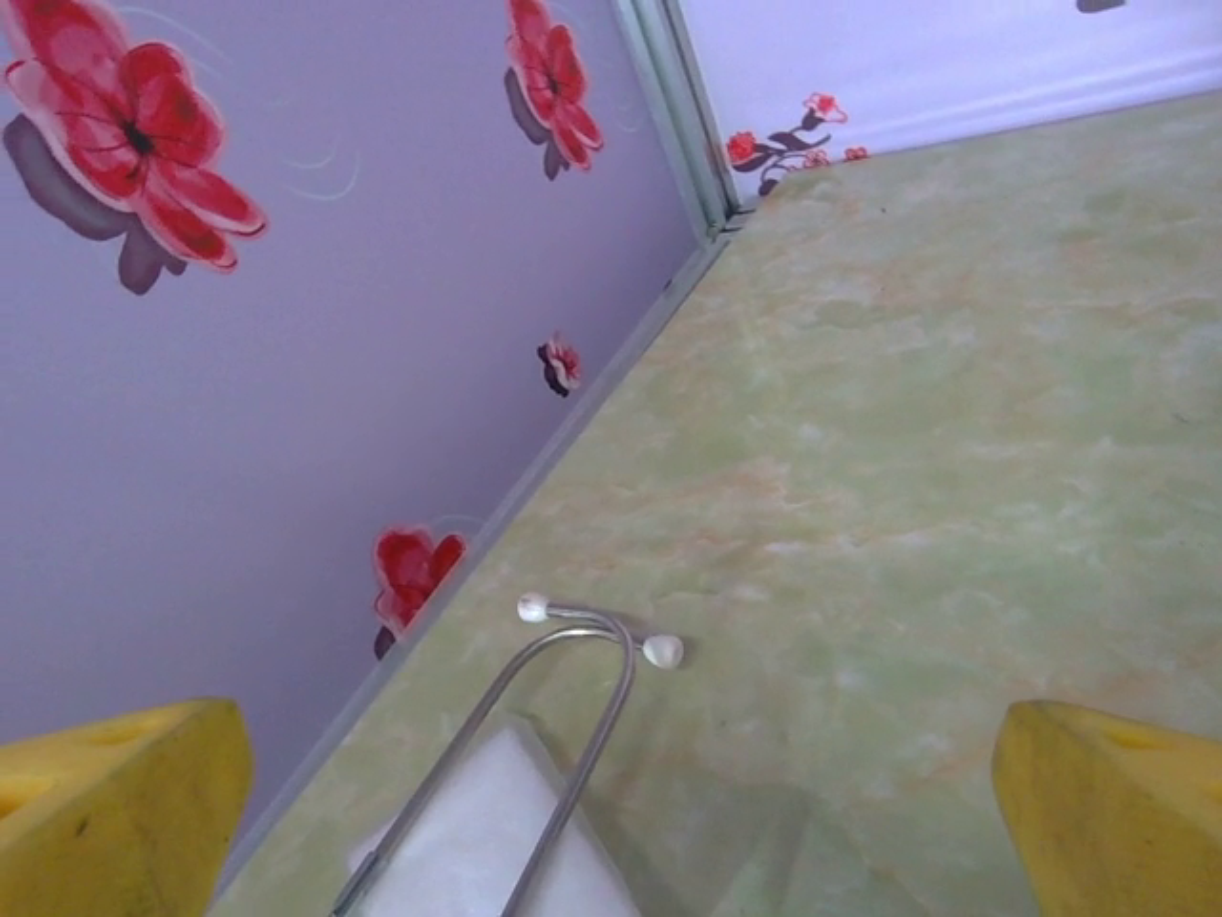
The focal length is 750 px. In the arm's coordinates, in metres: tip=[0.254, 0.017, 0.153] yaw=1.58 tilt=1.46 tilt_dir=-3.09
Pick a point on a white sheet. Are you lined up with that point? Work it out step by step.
White sheet: at (493, 818)
Going straight down, the gripper lands: below the picture
Offset right in the picture ~ -0.088 m
Offset up in the picture ~ 0.063 m
Picture right, in the arm's axes = (cos(yaw), sin(yaw)) = (cos(1.58), sin(1.58)) = (-0.009, 1.000)
Picture up, in the arm's axes = (-sin(yaw), cos(yaw)) = (-1.000, -0.009)
Move = offset right * picture right + offset up * picture up = -0.088 * (-0.009, 1.000) + 0.063 * (-1.000, -0.009) = (-0.062, -0.089) m
Goal = tip + move = (0.254, 0.017) + (-0.062, -0.089) = (0.192, -0.072) m
Length of the move = sqrt((-0.062)**2 + (-0.089)**2) = 0.108 m
Lined up (within 0.02 m)? 0.108 >= 0.02, so no
